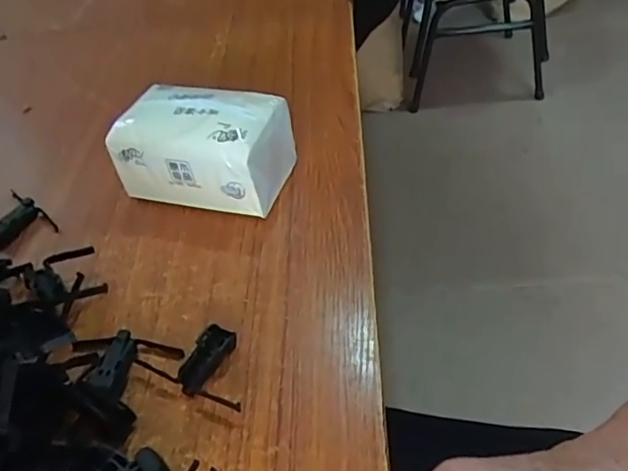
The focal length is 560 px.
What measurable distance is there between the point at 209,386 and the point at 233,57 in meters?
0.44

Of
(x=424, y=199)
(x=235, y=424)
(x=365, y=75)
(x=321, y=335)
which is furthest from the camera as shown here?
(x=424, y=199)

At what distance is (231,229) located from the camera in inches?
18.41

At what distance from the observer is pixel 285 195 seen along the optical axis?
0.49 metres

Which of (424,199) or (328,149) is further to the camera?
(424,199)

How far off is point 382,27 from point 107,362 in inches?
51.72

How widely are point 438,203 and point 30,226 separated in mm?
1477

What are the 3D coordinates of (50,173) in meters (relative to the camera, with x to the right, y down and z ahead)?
(-0.258, -0.061, 0.550)

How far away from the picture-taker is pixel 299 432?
33.7 centimetres

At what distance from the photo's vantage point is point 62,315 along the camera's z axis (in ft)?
1.37

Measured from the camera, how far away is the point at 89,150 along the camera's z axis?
584mm

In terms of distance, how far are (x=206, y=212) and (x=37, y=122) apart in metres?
0.27

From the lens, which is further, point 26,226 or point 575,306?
point 575,306

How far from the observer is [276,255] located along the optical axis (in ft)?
1.44

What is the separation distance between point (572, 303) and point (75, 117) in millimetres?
941

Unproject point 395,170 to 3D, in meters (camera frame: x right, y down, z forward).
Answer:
(0.253, -0.200, 1.732)

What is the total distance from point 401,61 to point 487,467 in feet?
4.89

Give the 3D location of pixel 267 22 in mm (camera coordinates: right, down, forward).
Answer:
(-59, -270, 711)

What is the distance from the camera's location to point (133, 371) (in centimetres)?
38.1

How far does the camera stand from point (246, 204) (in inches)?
18.08

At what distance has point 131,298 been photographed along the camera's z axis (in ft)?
1.41

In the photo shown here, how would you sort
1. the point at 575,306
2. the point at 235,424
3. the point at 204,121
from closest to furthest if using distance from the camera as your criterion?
the point at 235,424 → the point at 204,121 → the point at 575,306

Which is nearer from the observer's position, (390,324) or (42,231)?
(42,231)
